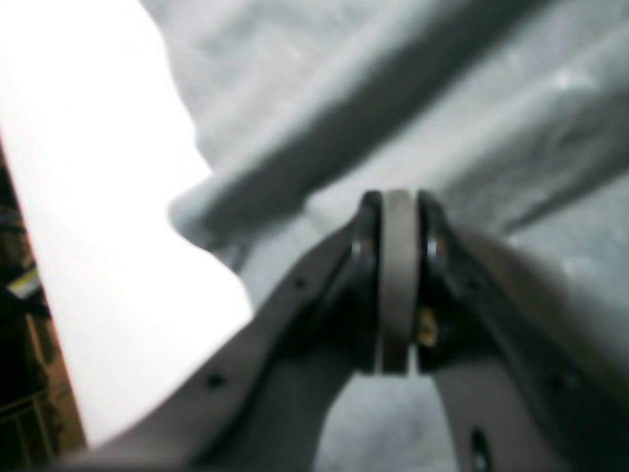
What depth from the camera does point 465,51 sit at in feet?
0.392

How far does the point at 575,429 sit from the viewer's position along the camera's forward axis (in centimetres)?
5.1

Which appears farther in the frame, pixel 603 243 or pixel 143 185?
pixel 143 185

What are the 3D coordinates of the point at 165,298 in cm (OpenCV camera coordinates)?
(-7.6, 3.3, 24.4)

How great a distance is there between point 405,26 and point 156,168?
0.162 meters

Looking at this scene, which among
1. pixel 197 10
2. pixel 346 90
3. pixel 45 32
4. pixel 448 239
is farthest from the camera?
pixel 45 32

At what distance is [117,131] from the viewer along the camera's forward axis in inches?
10.62

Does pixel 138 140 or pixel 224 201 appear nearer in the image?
pixel 224 201

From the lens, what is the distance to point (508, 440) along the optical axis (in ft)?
0.200

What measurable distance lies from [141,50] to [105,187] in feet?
0.282

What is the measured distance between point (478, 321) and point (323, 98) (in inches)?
3.74

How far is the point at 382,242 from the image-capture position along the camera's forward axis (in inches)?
3.85

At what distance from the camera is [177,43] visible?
0.222m

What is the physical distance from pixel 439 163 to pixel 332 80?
0.145 feet

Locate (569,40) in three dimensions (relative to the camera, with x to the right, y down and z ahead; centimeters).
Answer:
(6.5, -5.0, 10.2)

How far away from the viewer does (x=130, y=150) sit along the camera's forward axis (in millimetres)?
260

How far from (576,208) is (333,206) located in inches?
3.11

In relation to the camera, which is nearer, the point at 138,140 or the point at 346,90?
the point at 346,90

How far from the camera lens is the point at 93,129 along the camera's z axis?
29.3cm

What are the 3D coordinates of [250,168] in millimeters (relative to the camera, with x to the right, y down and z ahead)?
(-22, -24, 163)

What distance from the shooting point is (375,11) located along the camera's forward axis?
0.142m

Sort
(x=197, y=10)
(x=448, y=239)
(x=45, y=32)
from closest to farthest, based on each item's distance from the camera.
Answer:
(x=448, y=239)
(x=197, y=10)
(x=45, y=32)

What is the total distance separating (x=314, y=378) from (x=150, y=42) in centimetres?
21.5
